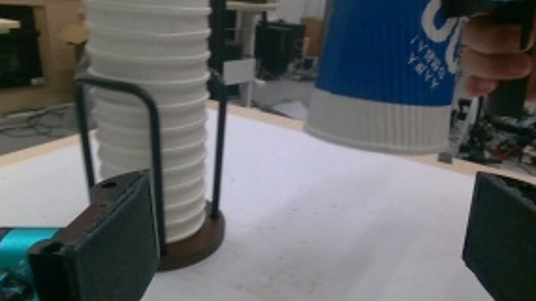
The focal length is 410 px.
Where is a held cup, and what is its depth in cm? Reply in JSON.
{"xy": [388, 57], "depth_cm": 18.3}
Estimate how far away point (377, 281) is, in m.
0.304
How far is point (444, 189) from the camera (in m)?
0.475
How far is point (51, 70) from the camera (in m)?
2.619
